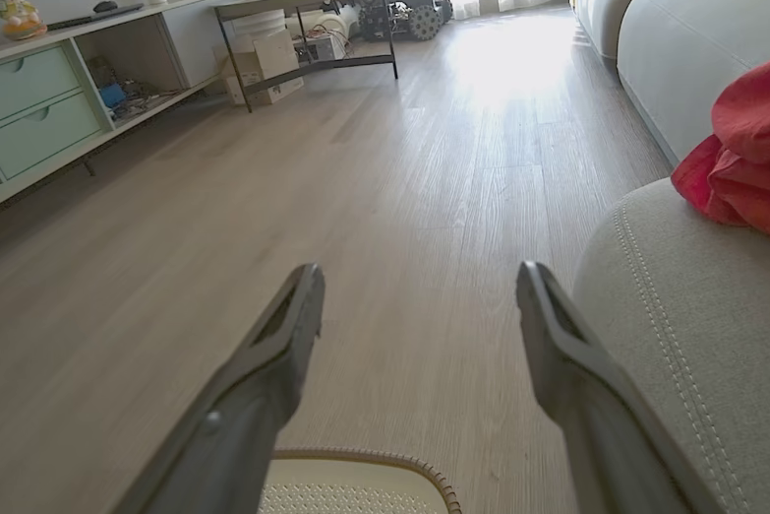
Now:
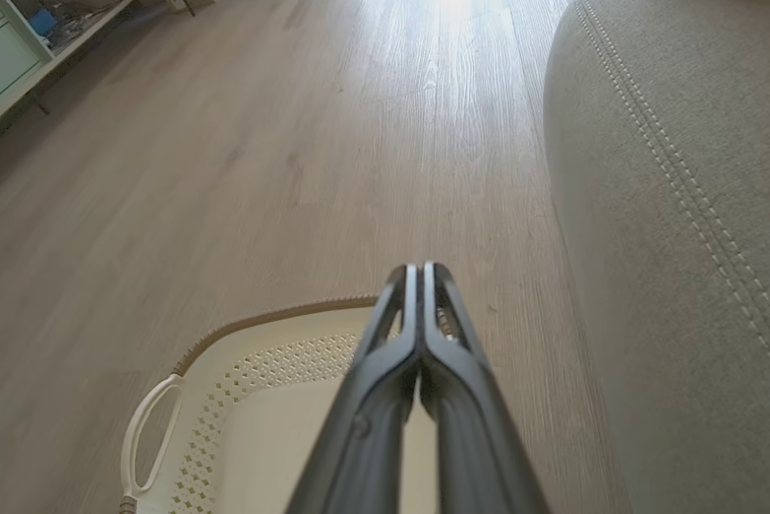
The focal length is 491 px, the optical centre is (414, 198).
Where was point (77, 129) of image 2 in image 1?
[115, 198]
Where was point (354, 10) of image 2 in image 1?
[397, 137]
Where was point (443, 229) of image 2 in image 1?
[454, 375]
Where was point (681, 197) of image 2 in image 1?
[709, 466]
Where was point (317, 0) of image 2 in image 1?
[364, 121]
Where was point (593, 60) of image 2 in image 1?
[630, 283]
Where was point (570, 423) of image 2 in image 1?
out of view
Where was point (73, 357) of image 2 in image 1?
[53, 444]
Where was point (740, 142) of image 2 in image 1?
[768, 424]
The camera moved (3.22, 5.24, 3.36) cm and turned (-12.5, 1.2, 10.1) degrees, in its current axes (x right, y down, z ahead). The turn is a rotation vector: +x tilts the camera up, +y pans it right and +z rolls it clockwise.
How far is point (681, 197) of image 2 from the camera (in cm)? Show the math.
In image 1: (709, 466)
Lens distortion: small
Without the rotation = (709, 466) rotated by (12.5, -1.2, -10.1) degrees = (703, 290)
Shift in y = 290 - 197 = 93 px
Pixels from centre = 290 - 198 = 92 px
Depth = (focal length × move down - pixels from centre × move ahead) / shift = (491 × 5.24 - 92 × 3.36) / 93 = (2572.84 - 309.12) / 93 = 2263.72 / 93 = 24.3 cm
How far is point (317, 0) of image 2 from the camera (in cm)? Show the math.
In image 1: (364, 121)
Lens distortion: small
Without the rotation = (364, 121) rotated by (12.5, -1.2, -10.1) degrees = (327, 18)
Shift in y = 18 - 0 = 18 px
Pixels from centre = 18 - 198 = -180 px
Depth = (focal length × move down - pixels from centre × move ahead) / shift = (491 × 5.24 - (-180) × 3.36) / 18 = (2572.84 - (-604.8)) / 18 = 3177.64 / 18 = 176.5 cm
